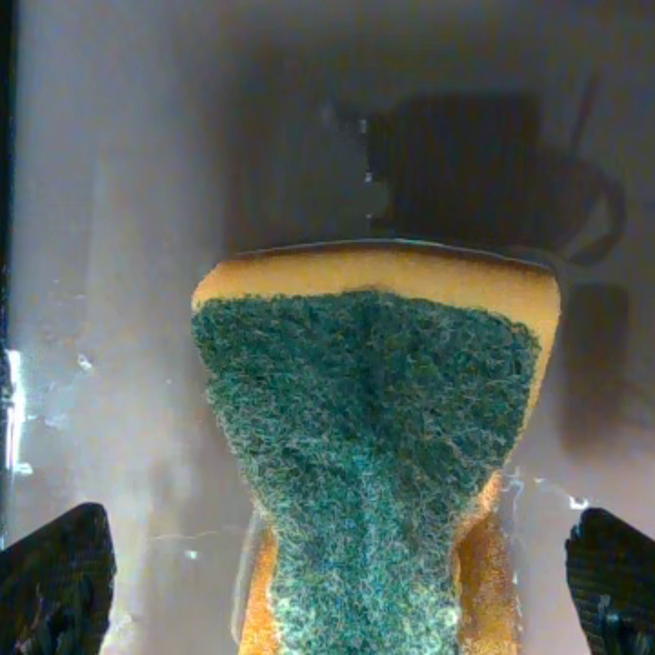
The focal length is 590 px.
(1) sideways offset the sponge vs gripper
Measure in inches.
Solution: 0.2 inches right.
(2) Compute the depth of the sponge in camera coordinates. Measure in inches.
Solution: 3.1 inches.
